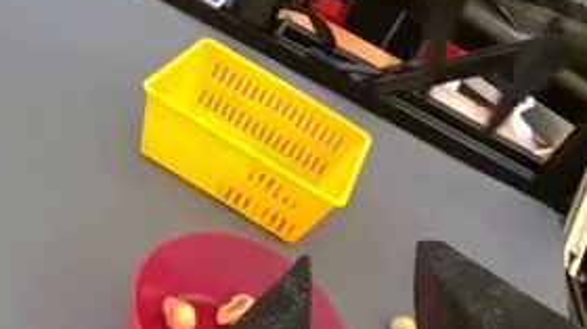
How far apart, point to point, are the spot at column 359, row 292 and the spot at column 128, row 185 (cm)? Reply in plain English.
The Euclidean distance from the spot at column 359, row 292 to the spot at column 128, row 185 measures 17.3cm.
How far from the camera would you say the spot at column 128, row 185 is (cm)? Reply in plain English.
The distance from the camera to the spot at column 128, row 185 is 44.5cm.
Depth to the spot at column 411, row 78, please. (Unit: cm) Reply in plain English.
From where the picture was taken, the spot at column 411, row 78 is about 68.3cm away.
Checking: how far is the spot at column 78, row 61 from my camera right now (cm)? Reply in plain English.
In camera coordinates, the spot at column 78, row 61 has a depth of 52.4cm.
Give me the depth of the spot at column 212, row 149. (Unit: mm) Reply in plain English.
Measured from the camera, the spot at column 212, row 149 is 449mm away.
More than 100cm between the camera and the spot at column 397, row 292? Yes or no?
no
